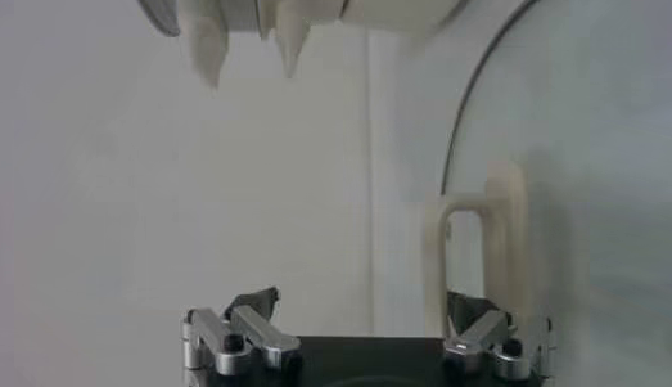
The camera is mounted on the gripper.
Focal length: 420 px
> Distance of the point at (x=156, y=185) from the lens? [cm] Roughly is fine. Say it as you would aloud.
Fifty-eight centimetres
> Seen from the camera, which is farther off, the point at (x=401, y=248) or the point at (x=395, y=16)?
The point at (x=401, y=248)
> depth from camera for the point at (x=63, y=208)
[cm] Roughly is fine. Say it as you would aloud.
Fifty-seven centimetres
> depth of the point at (x=542, y=180)
[cm] Roughly is fine. Say it as you would aloud.
Twenty-three centimetres
> Tell me if the point at (x=433, y=117) is beyond 30 centimetres from the camera.
Yep
> What's the camera's distance to the point at (x=111, y=152)? [cm] Roughly is fine. Say it as you would aloud.
Fifty-seven centimetres
> How far is the point at (x=63, y=208) away from the point at (x=401, y=248)? [cm] Roughly is fine. Say it as you would aloud.
Forty-five centimetres
